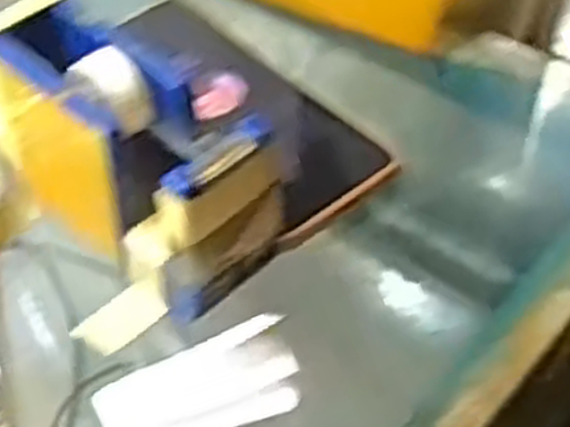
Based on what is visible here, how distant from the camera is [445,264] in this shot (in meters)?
0.618

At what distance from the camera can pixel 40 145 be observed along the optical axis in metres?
0.406

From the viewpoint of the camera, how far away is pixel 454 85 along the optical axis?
0.509 meters

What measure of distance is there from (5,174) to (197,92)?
0.102m

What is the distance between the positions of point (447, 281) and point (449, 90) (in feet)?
0.472

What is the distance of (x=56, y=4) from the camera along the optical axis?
0.392 m

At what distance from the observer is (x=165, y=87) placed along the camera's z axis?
1.180 ft

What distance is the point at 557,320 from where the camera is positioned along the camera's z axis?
15.57 inches

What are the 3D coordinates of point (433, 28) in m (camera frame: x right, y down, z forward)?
(0.072, -0.092, 0.498)

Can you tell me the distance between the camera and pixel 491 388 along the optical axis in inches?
14.90

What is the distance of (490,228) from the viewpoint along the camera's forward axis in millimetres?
624

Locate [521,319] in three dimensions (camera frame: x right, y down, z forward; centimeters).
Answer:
(9.1, 4.1, 39.6)

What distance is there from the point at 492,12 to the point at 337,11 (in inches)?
3.01

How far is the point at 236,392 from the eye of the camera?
0.345m

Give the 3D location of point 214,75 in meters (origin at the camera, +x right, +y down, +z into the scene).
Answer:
(-0.034, -0.066, 0.467)

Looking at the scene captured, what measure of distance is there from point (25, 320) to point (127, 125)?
0.257 metres
